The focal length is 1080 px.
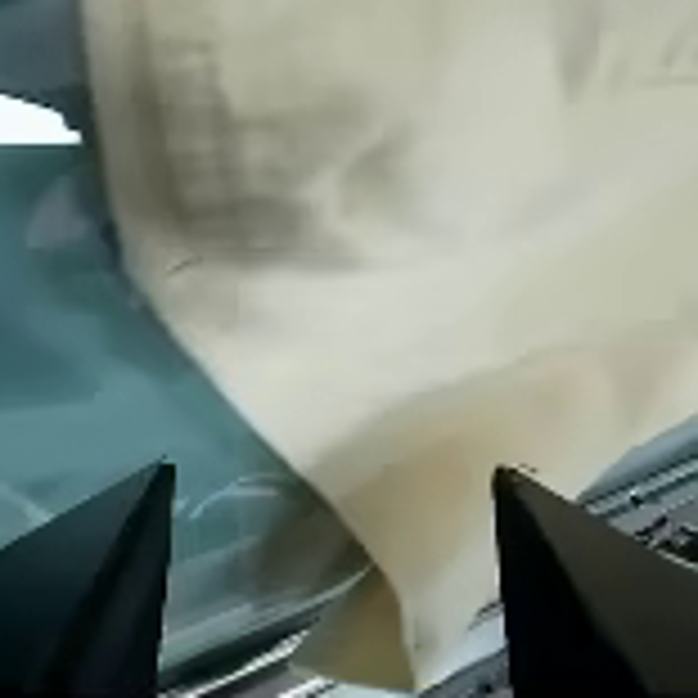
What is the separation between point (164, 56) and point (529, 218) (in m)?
0.10

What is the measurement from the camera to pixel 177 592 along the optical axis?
24.3 centimetres

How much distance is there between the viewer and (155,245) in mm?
155

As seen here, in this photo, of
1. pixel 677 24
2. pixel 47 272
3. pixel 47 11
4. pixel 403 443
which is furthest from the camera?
pixel 403 443

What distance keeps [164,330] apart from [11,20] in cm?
6.5

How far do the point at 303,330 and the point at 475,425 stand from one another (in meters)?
0.09

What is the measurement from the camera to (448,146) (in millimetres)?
177

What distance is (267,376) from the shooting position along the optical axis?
0.20m

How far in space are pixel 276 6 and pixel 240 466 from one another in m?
0.11

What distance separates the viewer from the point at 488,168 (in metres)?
0.19

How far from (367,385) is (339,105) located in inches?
3.19

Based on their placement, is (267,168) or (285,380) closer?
(267,168)

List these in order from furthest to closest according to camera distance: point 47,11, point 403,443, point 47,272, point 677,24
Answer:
point 403,443 → point 677,24 → point 47,272 → point 47,11

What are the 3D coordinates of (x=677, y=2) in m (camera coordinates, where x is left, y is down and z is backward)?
(-0.057, -0.061, -0.188)

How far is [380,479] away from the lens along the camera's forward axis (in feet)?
0.85

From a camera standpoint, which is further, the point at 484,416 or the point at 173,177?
the point at 484,416

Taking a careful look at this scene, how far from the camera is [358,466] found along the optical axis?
0.25m

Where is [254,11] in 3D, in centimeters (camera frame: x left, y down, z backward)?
(1.2, -4.2, -13.4)

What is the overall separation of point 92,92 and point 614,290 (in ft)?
0.55

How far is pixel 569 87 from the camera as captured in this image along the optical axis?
18.9cm

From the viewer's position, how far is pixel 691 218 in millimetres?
260

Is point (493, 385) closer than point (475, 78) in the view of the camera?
No

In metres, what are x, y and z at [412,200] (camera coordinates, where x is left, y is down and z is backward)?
(-0.011, -0.025, -0.180)
